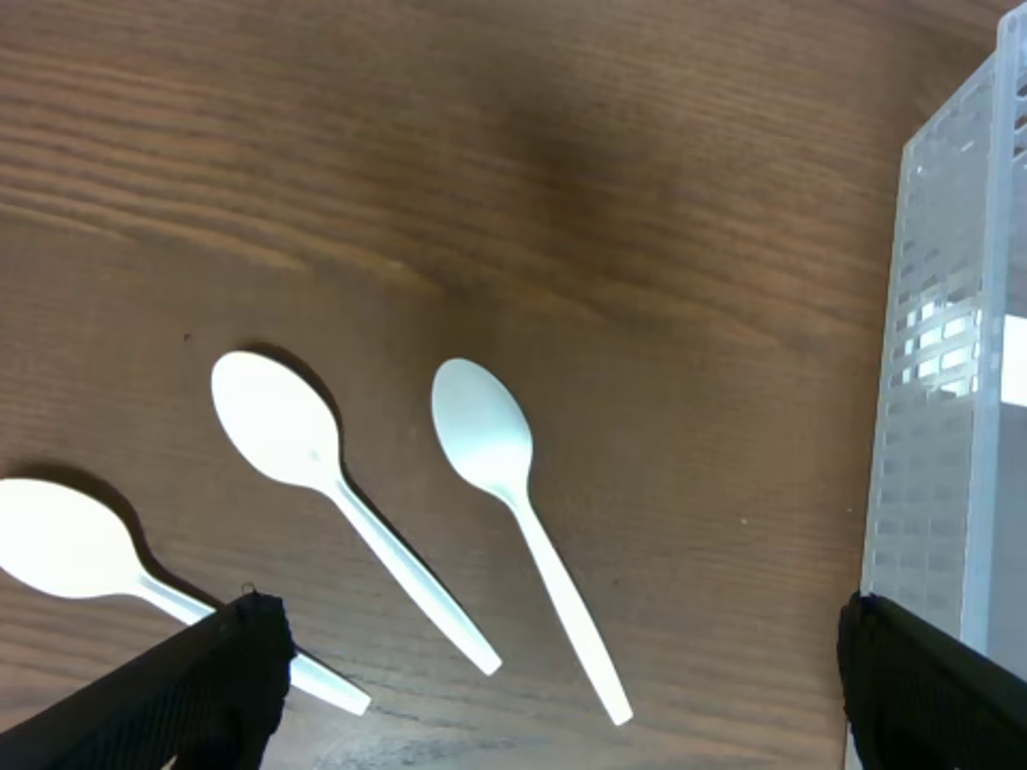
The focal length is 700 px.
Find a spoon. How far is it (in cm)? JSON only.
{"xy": [478, 418], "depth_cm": 30.2}
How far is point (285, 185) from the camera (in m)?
0.316
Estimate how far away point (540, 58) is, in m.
0.345
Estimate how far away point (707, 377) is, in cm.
32.4
